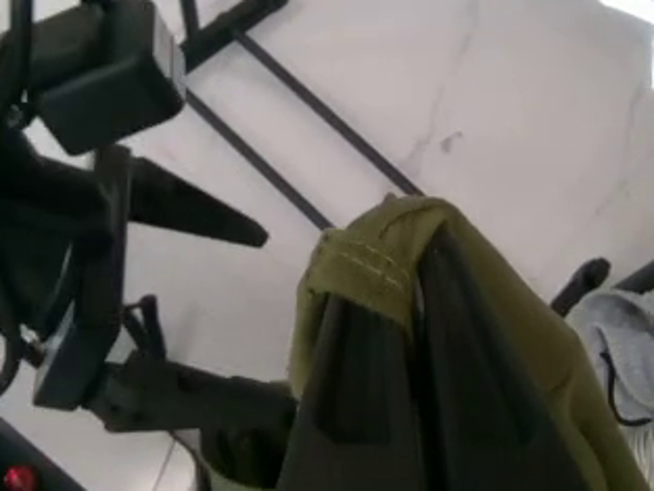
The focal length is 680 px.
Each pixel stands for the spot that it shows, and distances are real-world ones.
The straight-line distance between the point at x=629, y=95 and the point at x=600, y=57 is 3 inches.
The point at x=640, y=36 appears at a camera distance of 49 inches.
The point at x=644, y=111 and the point at x=638, y=226 sit about 9 inches from each other.
As far as I can tell, the point at x=308, y=220 is 42 inches from the camera.
Seen from the camera, the point at x=629, y=95 lies at a depth of 47 inches.
The photo places the point at x=638, y=226 at a depth of 43 inches.
Looking through the camera, the point at x=600, y=57 is about 48 inches away.
